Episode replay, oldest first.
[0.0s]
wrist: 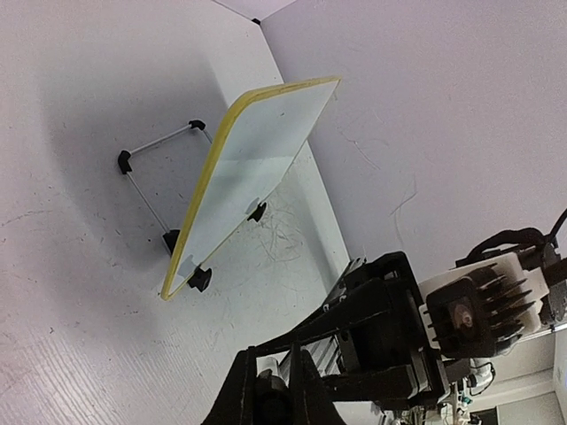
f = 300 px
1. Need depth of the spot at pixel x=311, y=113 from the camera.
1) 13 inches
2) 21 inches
1
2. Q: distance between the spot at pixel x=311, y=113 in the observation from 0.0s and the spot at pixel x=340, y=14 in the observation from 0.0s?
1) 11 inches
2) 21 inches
2
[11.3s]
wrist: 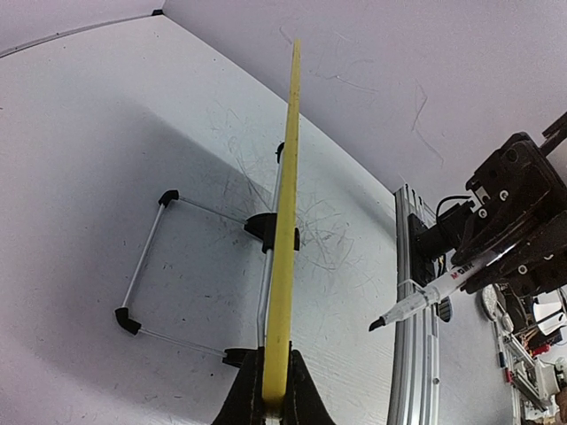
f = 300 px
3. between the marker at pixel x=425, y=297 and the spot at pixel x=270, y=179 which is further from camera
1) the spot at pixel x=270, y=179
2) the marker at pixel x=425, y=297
1
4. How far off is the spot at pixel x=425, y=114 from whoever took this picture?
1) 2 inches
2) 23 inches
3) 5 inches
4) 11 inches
2
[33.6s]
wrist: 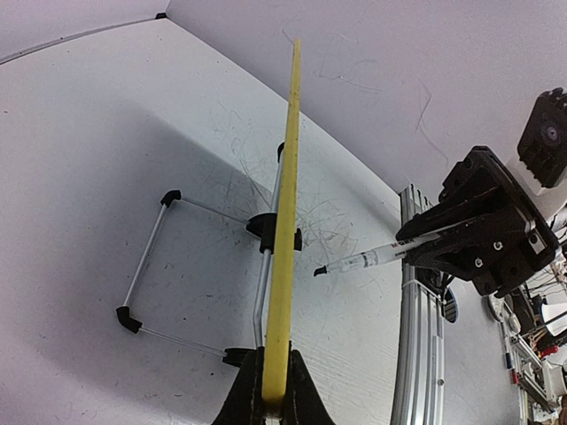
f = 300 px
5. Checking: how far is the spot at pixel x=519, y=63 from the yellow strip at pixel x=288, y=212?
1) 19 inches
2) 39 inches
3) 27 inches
3
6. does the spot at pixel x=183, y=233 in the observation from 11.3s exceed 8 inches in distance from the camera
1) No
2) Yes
2
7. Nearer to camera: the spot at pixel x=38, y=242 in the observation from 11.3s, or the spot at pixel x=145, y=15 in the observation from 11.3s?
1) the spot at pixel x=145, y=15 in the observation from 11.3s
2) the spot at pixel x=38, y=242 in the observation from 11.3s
2
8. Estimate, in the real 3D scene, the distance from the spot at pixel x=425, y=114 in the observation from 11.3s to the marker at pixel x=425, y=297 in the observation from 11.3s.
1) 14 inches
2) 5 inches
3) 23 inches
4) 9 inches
3
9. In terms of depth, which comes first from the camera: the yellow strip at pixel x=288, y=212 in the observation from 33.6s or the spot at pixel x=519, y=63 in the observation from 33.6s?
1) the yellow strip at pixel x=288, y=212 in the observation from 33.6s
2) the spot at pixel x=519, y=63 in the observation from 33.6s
1
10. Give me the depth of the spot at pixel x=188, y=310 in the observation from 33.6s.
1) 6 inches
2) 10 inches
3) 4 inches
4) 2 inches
2
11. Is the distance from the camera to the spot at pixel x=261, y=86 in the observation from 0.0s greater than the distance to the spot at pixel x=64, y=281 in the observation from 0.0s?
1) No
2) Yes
2
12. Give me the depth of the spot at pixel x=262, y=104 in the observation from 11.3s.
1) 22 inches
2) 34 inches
1
